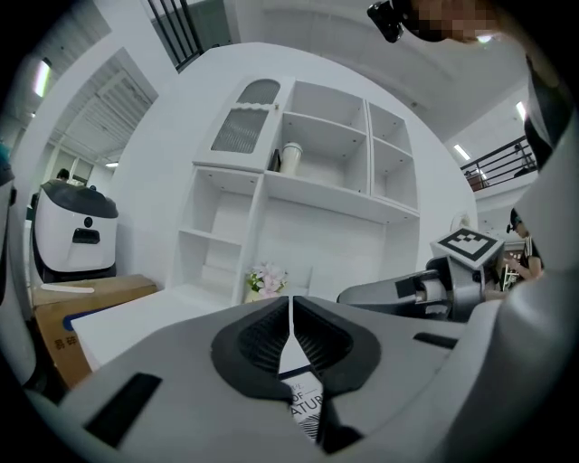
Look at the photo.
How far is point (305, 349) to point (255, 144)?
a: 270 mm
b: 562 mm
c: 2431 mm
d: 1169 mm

b

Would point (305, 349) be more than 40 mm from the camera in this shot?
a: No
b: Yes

b

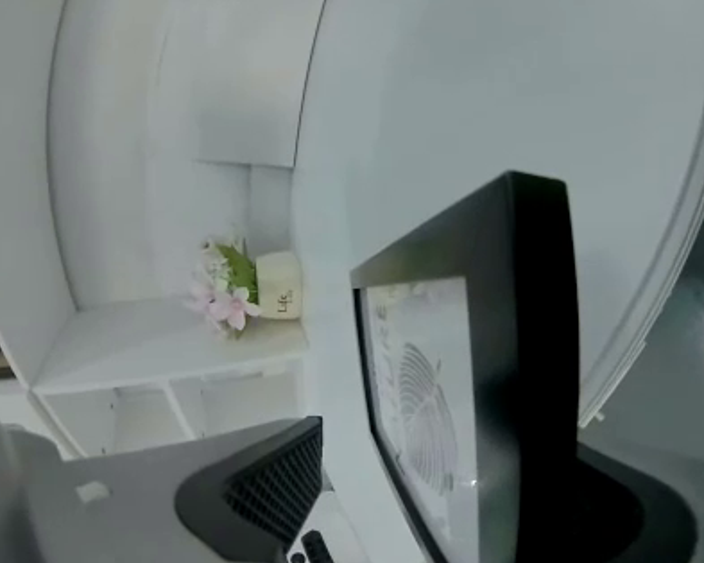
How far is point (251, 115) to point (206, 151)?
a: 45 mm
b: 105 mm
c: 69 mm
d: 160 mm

b

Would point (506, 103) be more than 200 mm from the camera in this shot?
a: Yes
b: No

b

